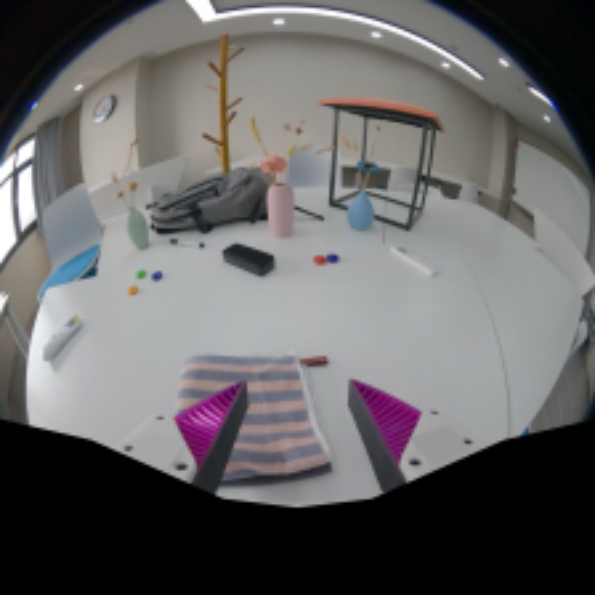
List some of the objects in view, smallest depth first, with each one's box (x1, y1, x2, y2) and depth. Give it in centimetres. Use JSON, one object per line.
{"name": "striped cloth", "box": [178, 356, 329, 481], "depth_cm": 23.8}
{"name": "green vase", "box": [128, 207, 149, 250], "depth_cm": 58.2}
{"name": "pink vase", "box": [268, 183, 295, 236], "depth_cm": 59.3}
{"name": "blue vase", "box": [348, 191, 375, 231], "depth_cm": 68.2}
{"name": "gray backpack", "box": [149, 167, 268, 234], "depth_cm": 69.2}
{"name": "blue and white chair", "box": [287, 146, 343, 191], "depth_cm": 148.4}
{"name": "blue and white chair", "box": [388, 165, 444, 197], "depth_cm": 204.0}

